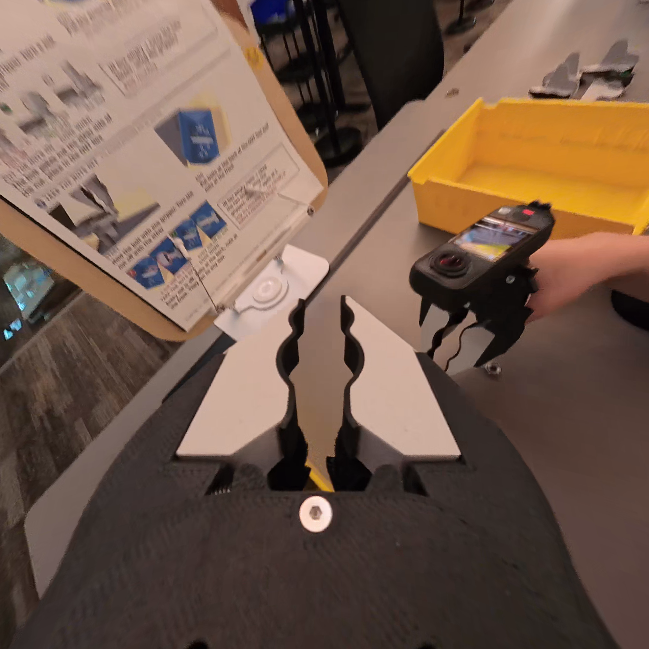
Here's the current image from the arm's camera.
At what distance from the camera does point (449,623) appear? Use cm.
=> Around 3.9 centimeters.
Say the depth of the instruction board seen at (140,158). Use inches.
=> I'd say 11.3 inches.
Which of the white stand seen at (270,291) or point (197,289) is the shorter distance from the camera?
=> Point (197,289) is closer.
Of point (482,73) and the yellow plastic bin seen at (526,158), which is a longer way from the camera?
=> Point (482,73) sits farther back.
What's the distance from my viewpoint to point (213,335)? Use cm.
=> Around 53.0 centimeters.
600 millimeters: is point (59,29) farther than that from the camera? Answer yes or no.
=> no
